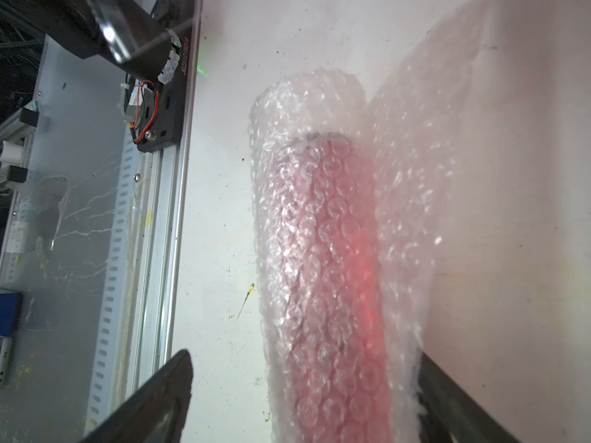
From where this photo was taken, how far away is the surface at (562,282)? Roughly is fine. about 4 inches
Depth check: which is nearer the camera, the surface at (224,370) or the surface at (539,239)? the surface at (539,239)
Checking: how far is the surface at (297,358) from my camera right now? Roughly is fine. about 4 inches
